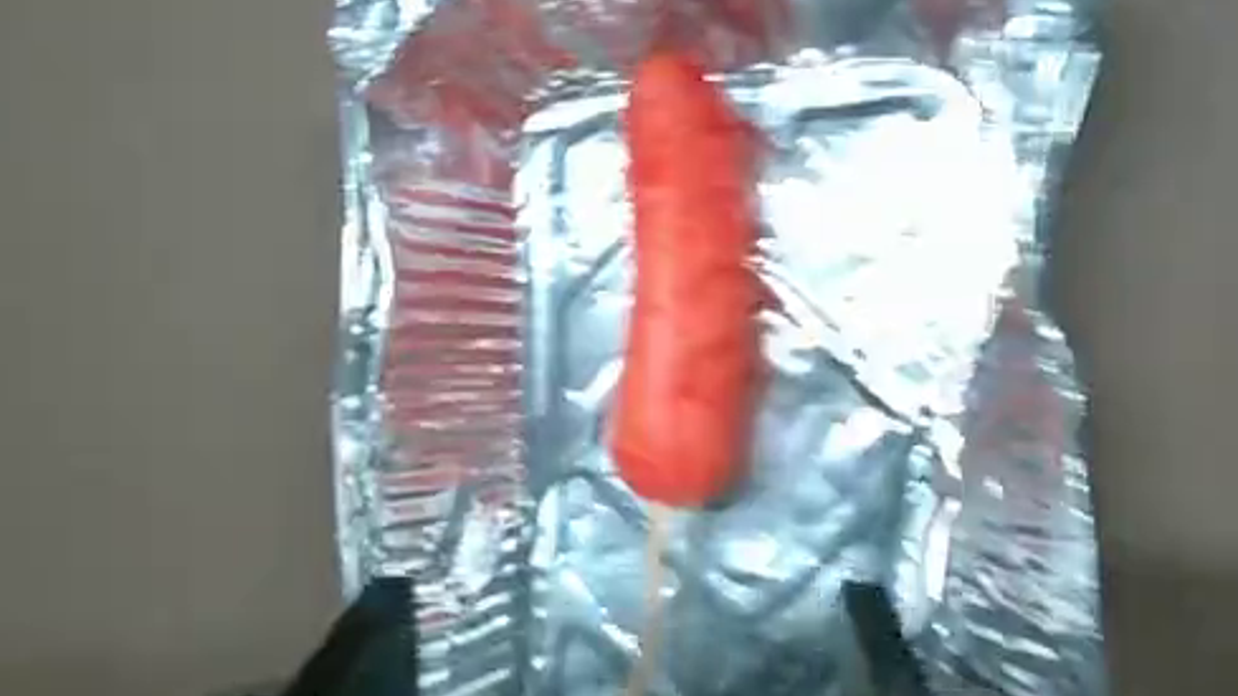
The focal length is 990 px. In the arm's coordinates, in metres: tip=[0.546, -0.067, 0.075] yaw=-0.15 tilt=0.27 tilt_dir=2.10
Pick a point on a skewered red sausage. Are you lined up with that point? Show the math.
Skewered red sausage: pixel (692, 287)
Spot straight below the gripper: (701, 545)
Error right in the picture ≈ -0.001 m
Error up in the picture ≈ 0.058 m
Picture right, in the arm's axes = (cos(yaw), sin(yaw)) = (cos(-0.15), sin(-0.15)) = (0.989, -0.149)
Picture up, in the arm's axes = (-sin(yaw), cos(yaw)) = (0.149, 0.989)
Move = error right × picture right + error up × picture up = -0.001 × (0.989, -0.149) + 0.058 × (0.149, 0.989) = (0.008, 0.058) m
New position = tip + move = (0.546, -0.067) + (0.008, 0.058) = (0.554, -0.009) m
Distance to move = √(0.008² + 0.058²) = 0.059 m
Lined up (within 0.02 m)? 0.059 ≥ 0.02, so no
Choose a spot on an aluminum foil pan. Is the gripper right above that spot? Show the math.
Aluminum foil pan: pixel (456, 363)
Spot straight below the gripper: (701, 545)
Error right in the picture ≈ -0.054 m
Error up in the picture ≈ 0.041 m
Picture right, in the arm's axes = (cos(yaw), sin(yaw)) = (cos(-0.15), sin(-0.15)) = (0.989, -0.149)
Picture up, in the arm's axes = (-sin(yaw), cos(yaw)) = (0.149, 0.989)
Move = error right × picture right + error up × picture up = -0.054 × (0.989, -0.149) + 0.041 × (0.149, 0.989) = (-0.047, 0.049) m
New position = tip + move = (0.546, -0.067) + (-0.047, 0.049) = (0.499, -0.018) m
Distance to move = √((-0.047)² + 0.049²) = 0.068 m
Lined up (within 0.02 m)? 0.068 ≥ 0.02, so no
